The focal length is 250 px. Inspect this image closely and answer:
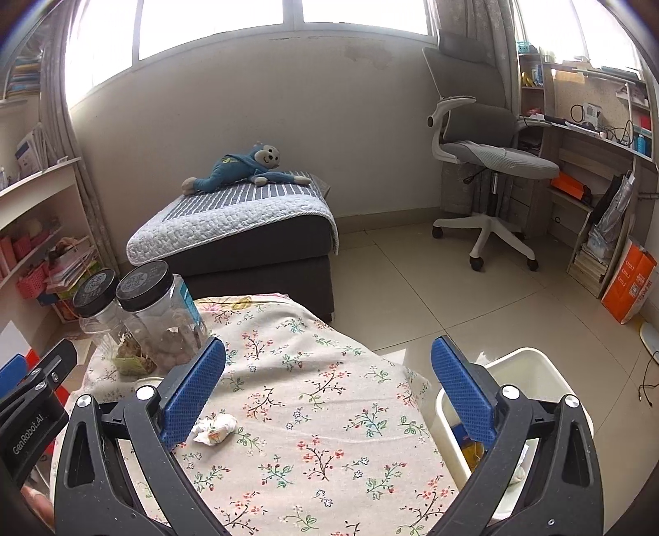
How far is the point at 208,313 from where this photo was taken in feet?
1.402

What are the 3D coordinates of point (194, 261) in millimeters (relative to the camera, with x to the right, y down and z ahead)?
(-330, -21, 559)

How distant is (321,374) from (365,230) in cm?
106.8

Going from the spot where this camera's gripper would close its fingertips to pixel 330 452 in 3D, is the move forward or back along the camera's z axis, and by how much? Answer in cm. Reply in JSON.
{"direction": "forward", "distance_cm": 10.4}

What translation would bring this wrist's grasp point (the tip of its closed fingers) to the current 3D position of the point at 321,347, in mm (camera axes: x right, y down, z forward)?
(-14, 87, 263)

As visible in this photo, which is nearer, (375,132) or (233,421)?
(233,421)

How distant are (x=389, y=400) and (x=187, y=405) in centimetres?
27.4

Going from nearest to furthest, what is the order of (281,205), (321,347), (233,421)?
(233,421) < (321,347) < (281,205)

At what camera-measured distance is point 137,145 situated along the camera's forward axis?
828mm

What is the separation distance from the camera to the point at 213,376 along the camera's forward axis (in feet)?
0.320

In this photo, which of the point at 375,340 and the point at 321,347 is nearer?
the point at 321,347

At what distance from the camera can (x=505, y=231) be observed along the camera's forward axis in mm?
980

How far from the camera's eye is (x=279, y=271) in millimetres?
629

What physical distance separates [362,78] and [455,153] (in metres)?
0.545

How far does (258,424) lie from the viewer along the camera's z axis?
0.875ft

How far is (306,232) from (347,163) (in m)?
0.711

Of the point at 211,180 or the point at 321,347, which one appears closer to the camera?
the point at 321,347

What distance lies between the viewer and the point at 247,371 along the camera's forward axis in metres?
0.322

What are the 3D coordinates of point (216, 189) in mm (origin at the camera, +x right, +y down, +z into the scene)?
(-392, -279, 793)

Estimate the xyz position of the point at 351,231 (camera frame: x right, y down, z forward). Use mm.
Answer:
(115, -199, 1311)

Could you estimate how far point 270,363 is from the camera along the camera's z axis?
1.103 feet

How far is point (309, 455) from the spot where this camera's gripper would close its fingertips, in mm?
202

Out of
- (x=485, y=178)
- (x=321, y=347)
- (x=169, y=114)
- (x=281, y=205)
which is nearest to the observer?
(x=321, y=347)

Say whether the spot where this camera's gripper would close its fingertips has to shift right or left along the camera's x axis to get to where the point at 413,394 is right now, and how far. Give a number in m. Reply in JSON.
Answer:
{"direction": "right", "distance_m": 0.112}

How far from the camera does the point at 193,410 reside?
0.247 feet

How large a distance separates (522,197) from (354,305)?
1.150 meters

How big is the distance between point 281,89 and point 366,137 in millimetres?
458
